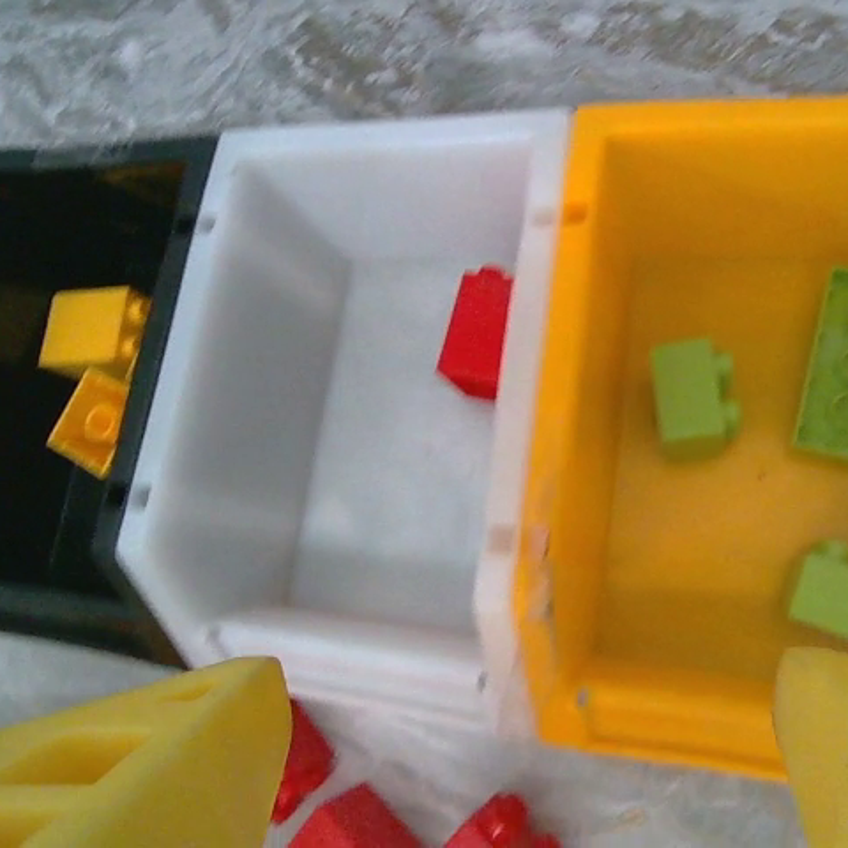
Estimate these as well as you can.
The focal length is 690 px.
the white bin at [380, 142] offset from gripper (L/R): left by 1.7 inches
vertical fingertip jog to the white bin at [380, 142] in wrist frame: up by 2.4 inches
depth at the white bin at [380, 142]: 8.3 inches
